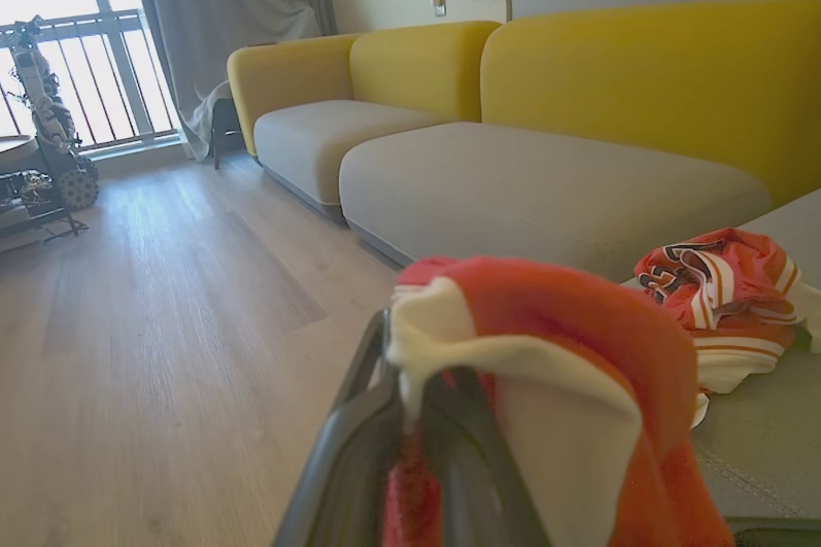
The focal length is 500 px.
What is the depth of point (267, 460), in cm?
92.3
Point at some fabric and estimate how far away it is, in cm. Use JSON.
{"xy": [458, 189], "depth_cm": 113.4}
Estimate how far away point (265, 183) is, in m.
2.729
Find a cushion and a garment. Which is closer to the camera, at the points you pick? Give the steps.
Cushion: pixel (308, 135), depth ≈ 199.3 cm
Garment: pixel (724, 281), depth ≈ 44.3 cm
Comparison: 44.3 < 199.3
Closer: garment
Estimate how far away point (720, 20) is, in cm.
106.7
